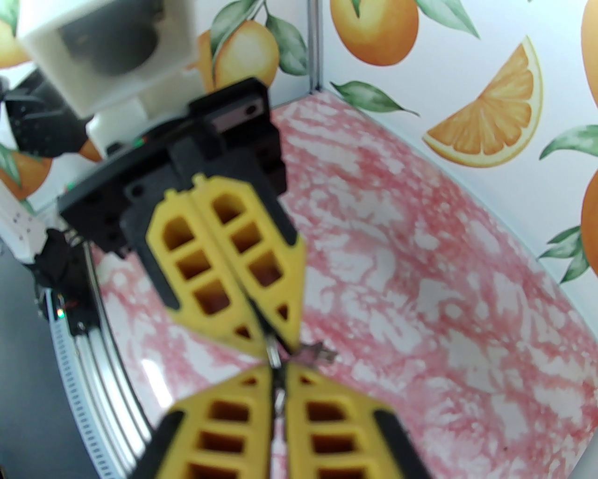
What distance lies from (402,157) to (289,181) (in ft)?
0.838

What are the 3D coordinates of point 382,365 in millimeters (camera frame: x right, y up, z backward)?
(141, -191, -380)

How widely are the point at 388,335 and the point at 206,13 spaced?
0.733 m

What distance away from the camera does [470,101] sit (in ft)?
1.549

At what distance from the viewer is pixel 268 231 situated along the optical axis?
10.1 centimetres

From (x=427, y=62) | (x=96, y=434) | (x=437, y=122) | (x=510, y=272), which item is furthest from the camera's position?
(x=437, y=122)

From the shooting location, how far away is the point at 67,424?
324 millimetres

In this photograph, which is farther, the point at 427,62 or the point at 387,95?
the point at 387,95

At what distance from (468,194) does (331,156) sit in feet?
0.999

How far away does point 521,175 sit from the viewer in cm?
43.7

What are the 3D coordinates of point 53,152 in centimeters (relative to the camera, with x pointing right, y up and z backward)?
(-15.6, 5.0, -16.5)

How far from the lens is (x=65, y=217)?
3.92 inches

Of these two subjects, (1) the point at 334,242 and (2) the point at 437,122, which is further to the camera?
(2) the point at 437,122

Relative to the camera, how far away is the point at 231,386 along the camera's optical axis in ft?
0.236

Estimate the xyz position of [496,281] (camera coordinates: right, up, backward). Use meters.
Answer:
(0.373, -0.095, -0.431)

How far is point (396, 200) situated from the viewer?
1.815 feet

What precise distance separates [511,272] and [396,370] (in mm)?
289

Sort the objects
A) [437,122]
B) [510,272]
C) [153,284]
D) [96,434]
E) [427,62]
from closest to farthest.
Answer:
[153,284], [96,434], [510,272], [427,62], [437,122]

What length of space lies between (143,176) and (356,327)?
1.264ft

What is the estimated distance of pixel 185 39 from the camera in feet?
0.222

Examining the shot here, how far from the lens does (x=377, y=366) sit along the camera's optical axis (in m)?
0.379

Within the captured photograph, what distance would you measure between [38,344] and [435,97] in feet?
3.060

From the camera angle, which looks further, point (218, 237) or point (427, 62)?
point (427, 62)
